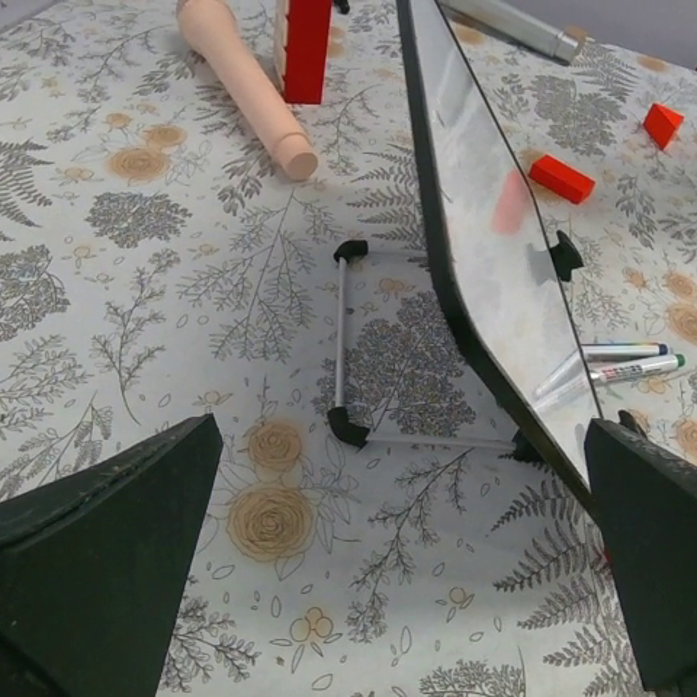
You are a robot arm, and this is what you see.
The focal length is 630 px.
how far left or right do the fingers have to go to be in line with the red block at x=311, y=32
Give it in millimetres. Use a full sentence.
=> For the fingers to line up with the red block at x=311, y=32, the hand should shift 74 millimeters to the left.
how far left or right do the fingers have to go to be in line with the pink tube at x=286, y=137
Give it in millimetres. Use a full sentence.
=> For the fingers to line up with the pink tube at x=286, y=137, the hand should shift 85 millimeters to the left.
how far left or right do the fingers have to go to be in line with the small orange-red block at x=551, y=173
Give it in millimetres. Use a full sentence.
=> For the fingers to line up with the small orange-red block at x=551, y=173, the hand should shift 121 millimeters to the right.
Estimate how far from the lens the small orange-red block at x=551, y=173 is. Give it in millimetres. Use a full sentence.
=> The small orange-red block at x=551, y=173 has a depth from the camera of 517 millimeters.
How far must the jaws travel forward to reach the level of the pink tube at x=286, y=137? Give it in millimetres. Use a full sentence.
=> Measured along the approach axis, the fingertips are short of the pink tube at x=286, y=137 by 327 millimeters.
